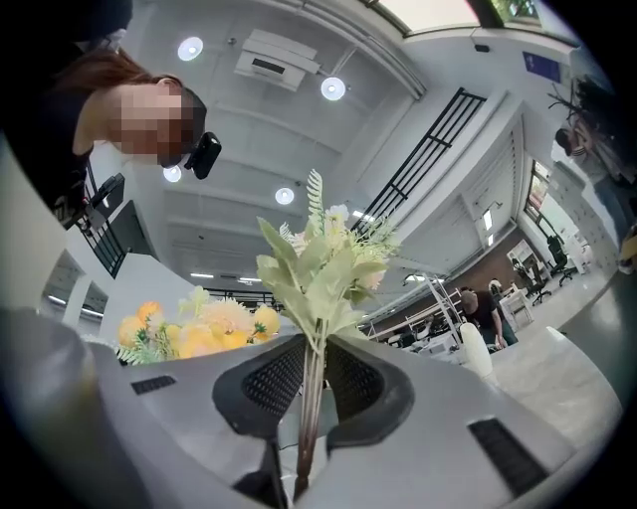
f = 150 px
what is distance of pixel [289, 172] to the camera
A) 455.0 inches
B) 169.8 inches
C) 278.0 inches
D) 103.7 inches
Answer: B
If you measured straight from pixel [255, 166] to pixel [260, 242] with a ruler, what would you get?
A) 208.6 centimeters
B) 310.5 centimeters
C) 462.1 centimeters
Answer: B
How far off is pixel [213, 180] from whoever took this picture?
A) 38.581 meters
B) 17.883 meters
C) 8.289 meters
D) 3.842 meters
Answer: D
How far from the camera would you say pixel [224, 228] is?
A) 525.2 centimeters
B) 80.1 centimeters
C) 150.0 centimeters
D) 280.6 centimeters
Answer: A
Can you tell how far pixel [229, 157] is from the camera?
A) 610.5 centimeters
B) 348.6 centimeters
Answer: B
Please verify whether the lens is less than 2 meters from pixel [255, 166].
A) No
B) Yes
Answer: A
